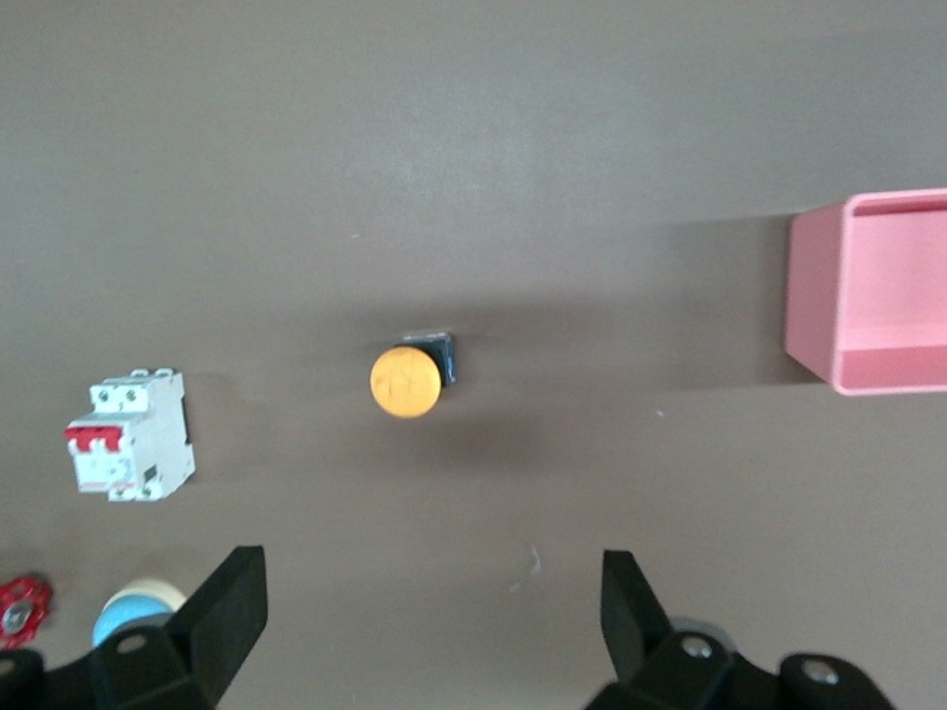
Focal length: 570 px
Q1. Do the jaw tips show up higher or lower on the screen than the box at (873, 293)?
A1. In the 2D image, the jaw tips appear lower than the box at (873, 293).

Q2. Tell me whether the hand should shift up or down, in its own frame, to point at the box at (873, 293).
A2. You'd move up.

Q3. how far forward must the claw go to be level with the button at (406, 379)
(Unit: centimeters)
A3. 15.2 cm ahead.

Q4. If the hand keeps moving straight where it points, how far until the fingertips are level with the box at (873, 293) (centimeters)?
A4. I'd say 21.7 cm.

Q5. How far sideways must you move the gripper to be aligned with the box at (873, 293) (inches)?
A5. Looks like 10.8 in right.

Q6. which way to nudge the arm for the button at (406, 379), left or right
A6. For the button at (406, 379), it's left.

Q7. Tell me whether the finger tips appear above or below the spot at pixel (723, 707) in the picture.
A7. The finger tips appear above the spot at pixel (723, 707) in the picture.

